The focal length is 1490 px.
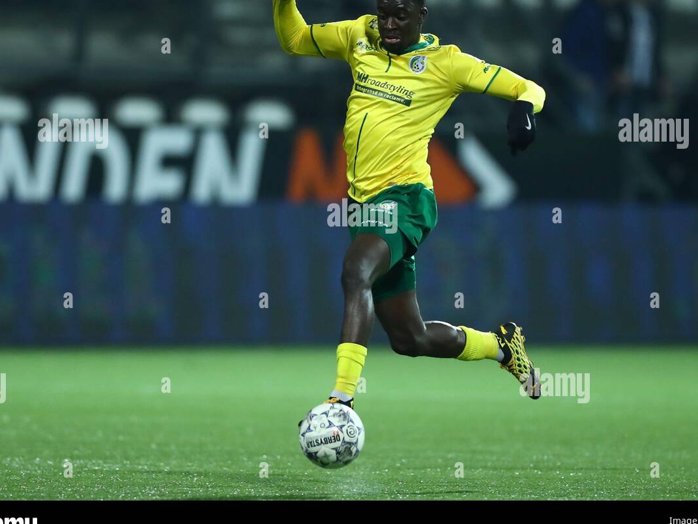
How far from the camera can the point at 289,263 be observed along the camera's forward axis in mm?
16867

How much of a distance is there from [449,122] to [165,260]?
367 cm

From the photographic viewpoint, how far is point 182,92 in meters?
18.7

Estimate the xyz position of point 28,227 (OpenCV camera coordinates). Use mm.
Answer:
(-3498, -377, 16263)

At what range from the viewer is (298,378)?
13.6 metres

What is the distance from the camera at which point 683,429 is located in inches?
396

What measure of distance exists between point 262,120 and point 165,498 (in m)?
12.3

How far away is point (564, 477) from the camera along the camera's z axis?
7.59m

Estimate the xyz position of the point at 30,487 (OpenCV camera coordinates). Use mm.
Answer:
(-1500, 1061, 7029)

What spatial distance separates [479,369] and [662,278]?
126 inches

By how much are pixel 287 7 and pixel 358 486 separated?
2895mm

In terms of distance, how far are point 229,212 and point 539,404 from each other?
234 inches

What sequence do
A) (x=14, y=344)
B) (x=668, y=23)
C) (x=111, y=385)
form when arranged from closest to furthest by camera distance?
(x=111, y=385) → (x=14, y=344) → (x=668, y=23)

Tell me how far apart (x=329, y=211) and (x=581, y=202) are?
121 inches

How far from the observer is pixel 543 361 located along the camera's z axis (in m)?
15.3

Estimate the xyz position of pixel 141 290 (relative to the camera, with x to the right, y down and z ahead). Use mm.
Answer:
(-2296, 318, 16510)

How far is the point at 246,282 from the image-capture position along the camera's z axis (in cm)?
1676

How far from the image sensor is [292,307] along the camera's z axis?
1693cm
